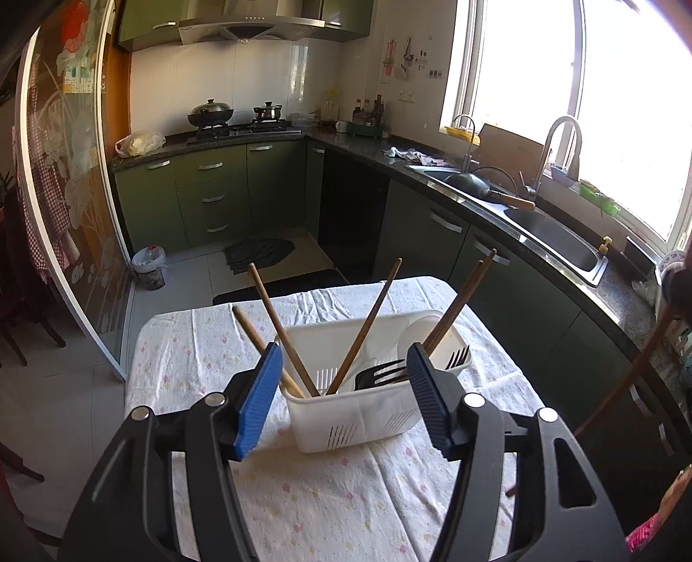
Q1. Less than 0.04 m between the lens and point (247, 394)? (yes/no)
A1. No.

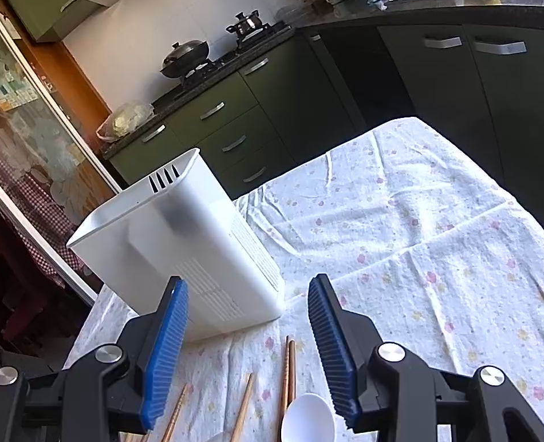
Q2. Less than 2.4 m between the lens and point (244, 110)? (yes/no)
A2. Yes.

